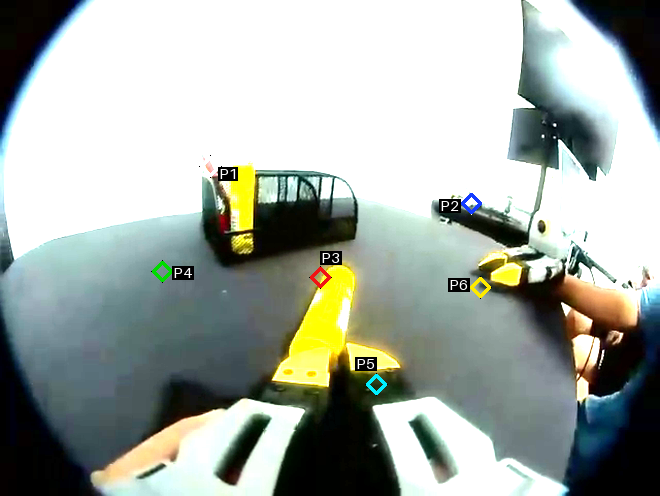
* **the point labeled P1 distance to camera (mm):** 237
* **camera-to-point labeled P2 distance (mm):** 1192
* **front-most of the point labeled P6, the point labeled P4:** point labeled P4
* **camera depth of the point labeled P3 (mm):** 238
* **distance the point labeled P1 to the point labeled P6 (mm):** 406
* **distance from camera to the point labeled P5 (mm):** 67
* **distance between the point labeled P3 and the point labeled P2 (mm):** 1351
